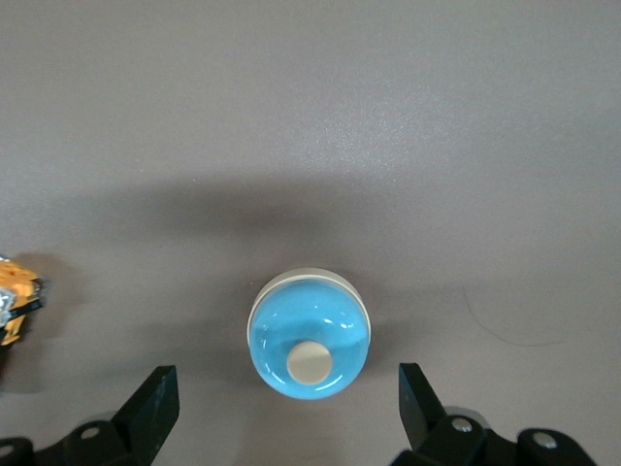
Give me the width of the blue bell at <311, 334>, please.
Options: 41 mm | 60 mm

60 mm

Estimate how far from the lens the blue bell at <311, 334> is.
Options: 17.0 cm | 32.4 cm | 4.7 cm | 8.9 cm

17.0 cm

